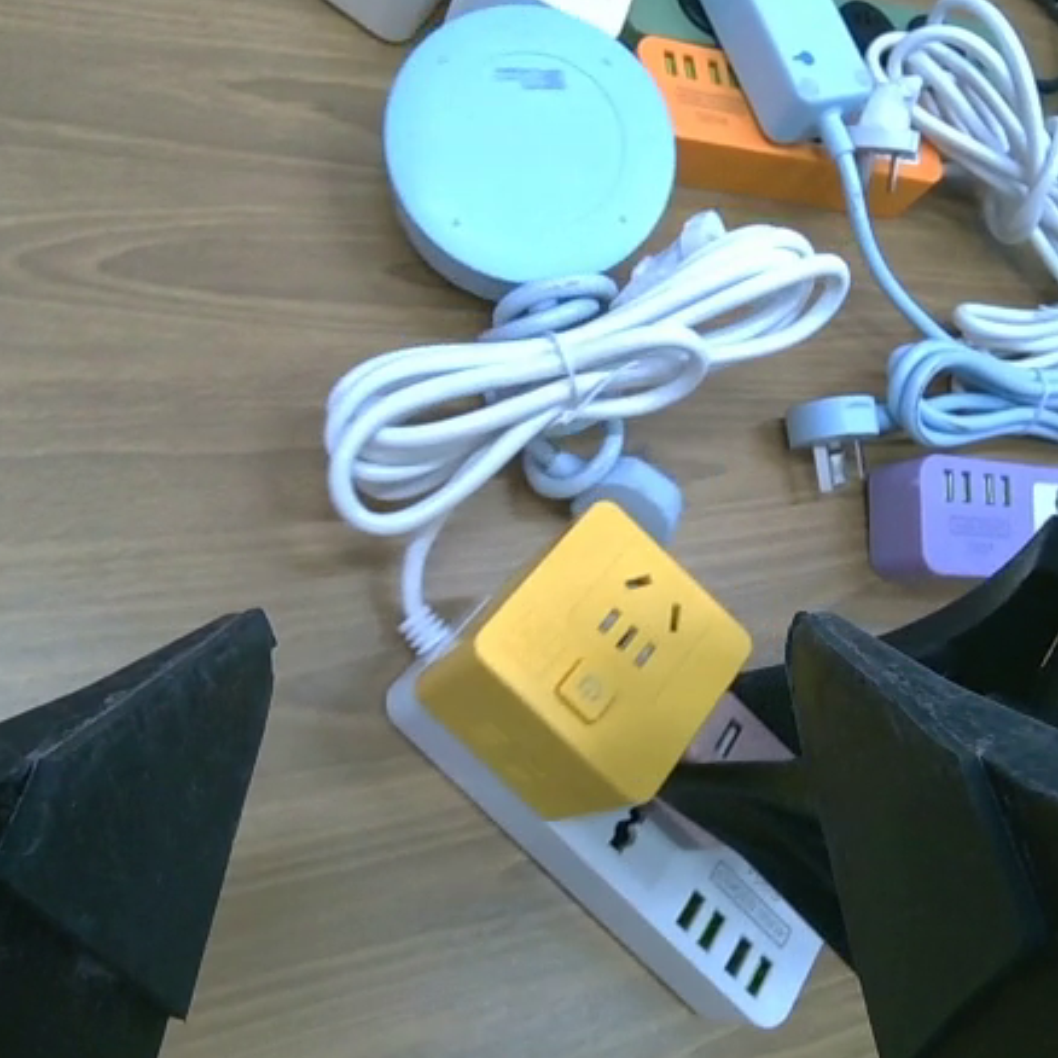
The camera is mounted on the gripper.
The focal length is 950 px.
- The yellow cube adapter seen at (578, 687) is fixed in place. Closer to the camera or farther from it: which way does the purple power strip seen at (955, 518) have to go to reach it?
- Closer.
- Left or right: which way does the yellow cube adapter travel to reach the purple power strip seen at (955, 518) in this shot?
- Right.
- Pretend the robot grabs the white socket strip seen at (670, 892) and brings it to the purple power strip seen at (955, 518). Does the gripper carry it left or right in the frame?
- Right.
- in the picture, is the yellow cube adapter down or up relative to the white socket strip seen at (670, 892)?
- Up.
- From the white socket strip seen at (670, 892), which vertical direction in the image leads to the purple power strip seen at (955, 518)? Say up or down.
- Up.
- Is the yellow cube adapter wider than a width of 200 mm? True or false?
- False.
